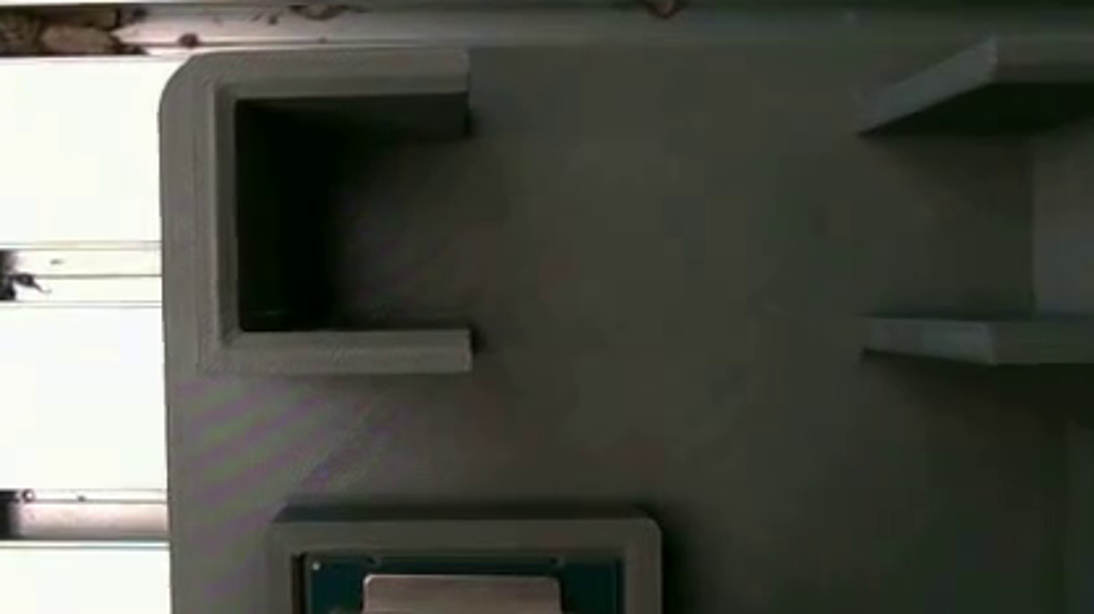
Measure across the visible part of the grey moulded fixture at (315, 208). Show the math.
Physical size ≈ 3.9 cm
Edges: (314, 53), (317, 375)
Apparent size = √((317 - 314)² + (375 - 53)²) = 322 px
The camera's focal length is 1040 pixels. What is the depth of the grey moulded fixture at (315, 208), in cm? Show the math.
Distance = focal length × physical size / apparent size = 1040 × 3.9 / 322 = 12.6 cm
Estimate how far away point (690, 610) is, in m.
0.162
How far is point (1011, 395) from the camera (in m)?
0.158
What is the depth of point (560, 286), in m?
0.160
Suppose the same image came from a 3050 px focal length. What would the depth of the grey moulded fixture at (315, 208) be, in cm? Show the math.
Distance = focal length × physical size / apparent size = 3050 × 3.9 / 322 = 36.9 cm
